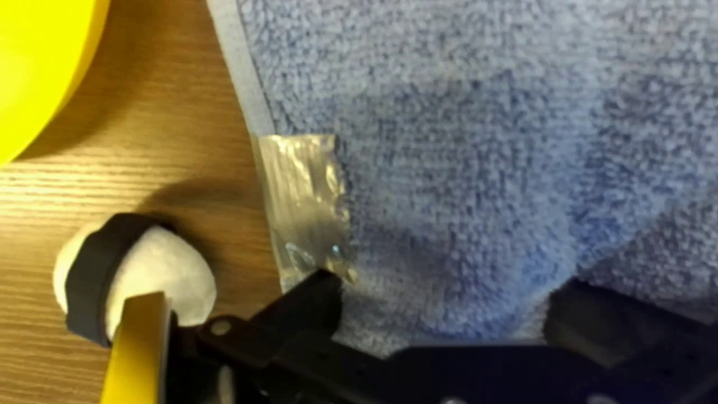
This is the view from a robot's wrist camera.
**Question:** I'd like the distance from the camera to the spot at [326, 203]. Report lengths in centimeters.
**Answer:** About 13.9 centimetres

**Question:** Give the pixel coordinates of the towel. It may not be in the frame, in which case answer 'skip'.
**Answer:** [448, 140]

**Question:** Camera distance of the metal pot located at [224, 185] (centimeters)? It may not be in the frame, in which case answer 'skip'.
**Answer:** skip

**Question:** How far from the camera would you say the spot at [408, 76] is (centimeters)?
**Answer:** About 12.0 centimetres

